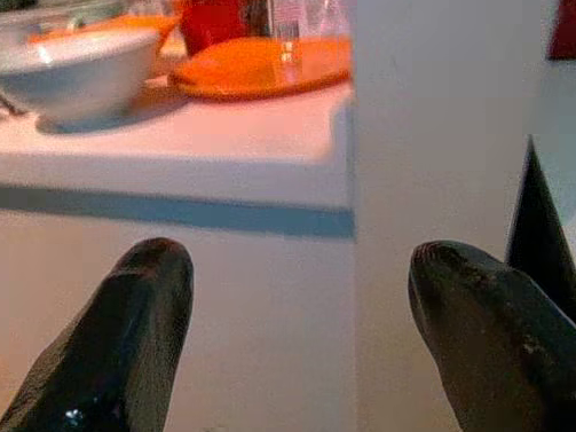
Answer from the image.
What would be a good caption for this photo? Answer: A gripper's dark fingers point toward a white counter holding colorful dishes.
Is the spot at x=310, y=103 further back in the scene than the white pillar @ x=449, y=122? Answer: yes
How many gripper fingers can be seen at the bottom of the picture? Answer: Two fingers
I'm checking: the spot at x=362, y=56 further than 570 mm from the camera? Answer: no
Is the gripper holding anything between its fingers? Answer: No, the space between its fingers is empty.
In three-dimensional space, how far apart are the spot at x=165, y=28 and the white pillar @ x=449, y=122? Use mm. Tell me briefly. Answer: About 384 mm, straight-line.
